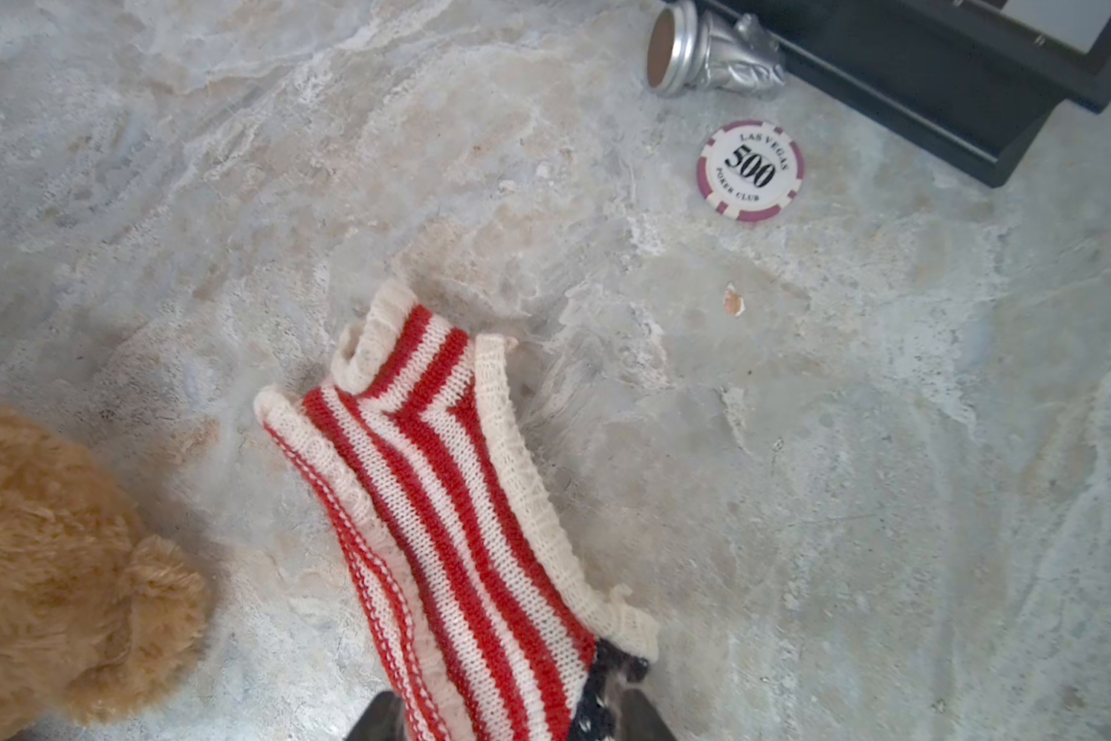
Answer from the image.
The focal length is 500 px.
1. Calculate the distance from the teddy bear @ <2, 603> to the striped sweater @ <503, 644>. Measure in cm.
around 15.3 cm
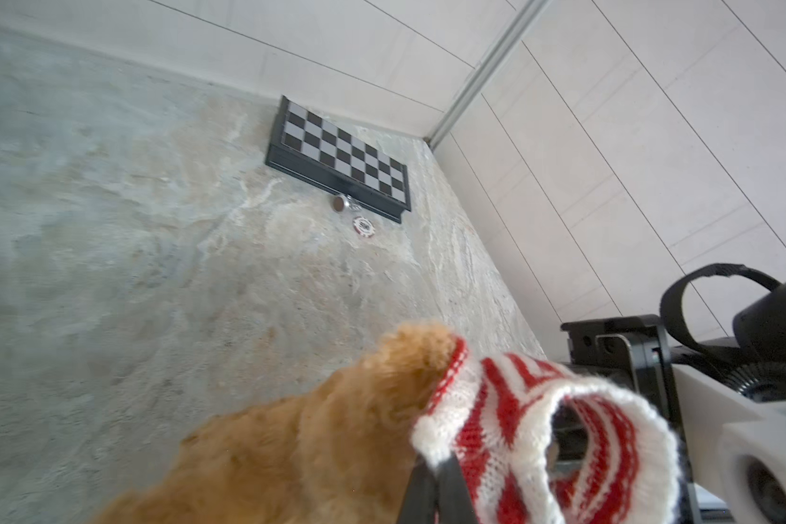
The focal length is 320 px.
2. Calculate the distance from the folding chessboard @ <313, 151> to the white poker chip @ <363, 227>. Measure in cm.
around 13.8 cm
